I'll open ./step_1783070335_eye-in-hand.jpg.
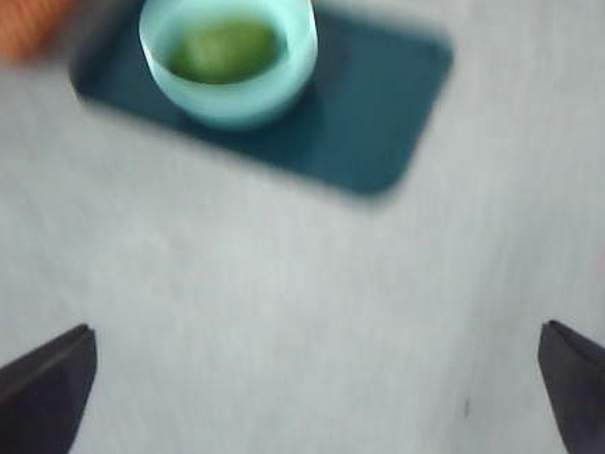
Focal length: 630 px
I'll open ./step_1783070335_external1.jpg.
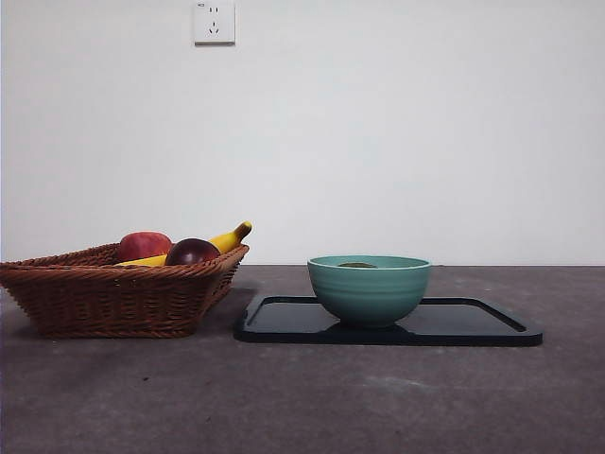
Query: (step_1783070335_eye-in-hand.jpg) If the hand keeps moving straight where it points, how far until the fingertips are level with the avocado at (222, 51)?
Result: 335 mm
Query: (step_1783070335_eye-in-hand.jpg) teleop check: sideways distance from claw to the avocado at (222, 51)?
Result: left 66 mm
